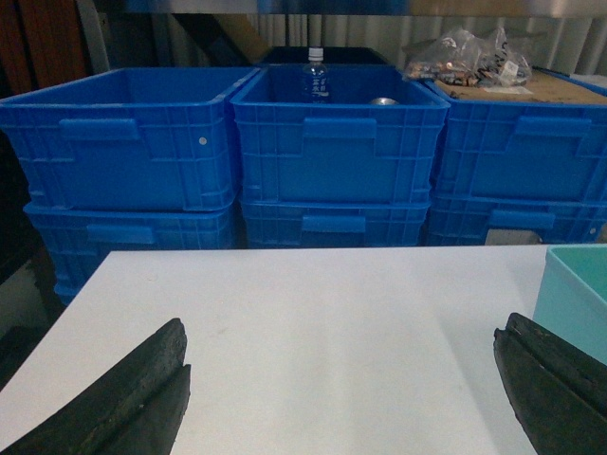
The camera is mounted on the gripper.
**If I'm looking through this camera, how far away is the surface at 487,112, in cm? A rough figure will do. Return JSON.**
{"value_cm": 58}

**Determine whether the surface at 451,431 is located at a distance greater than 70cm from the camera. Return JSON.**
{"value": false}

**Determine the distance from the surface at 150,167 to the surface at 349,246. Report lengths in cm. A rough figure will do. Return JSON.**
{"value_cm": 34}

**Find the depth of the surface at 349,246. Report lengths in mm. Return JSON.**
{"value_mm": 658}

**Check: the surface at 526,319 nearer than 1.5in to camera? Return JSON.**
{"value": false}

